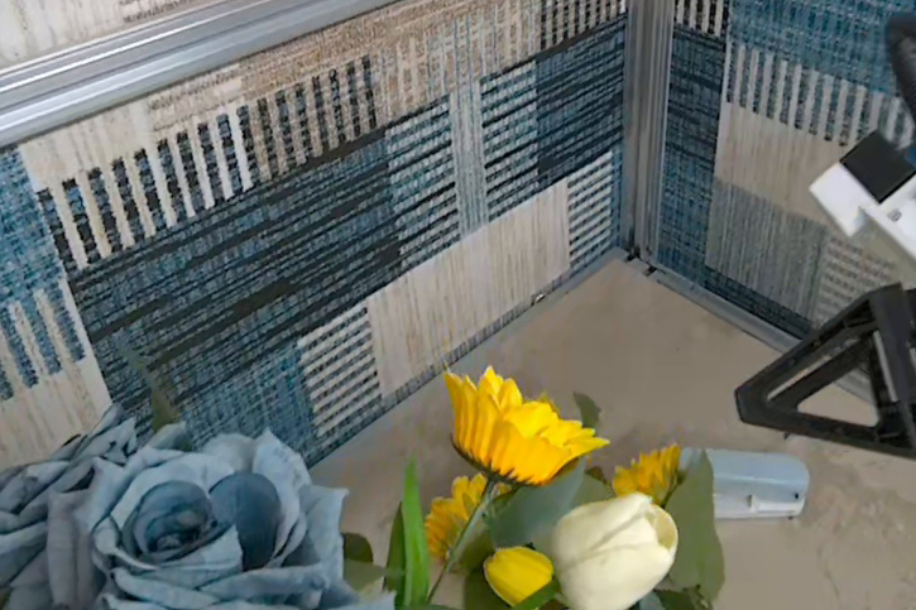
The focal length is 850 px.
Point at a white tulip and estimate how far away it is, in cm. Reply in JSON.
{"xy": [612, 542], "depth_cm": 29.2}
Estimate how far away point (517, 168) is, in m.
0.821
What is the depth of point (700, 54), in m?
0.846
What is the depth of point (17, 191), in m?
0.490
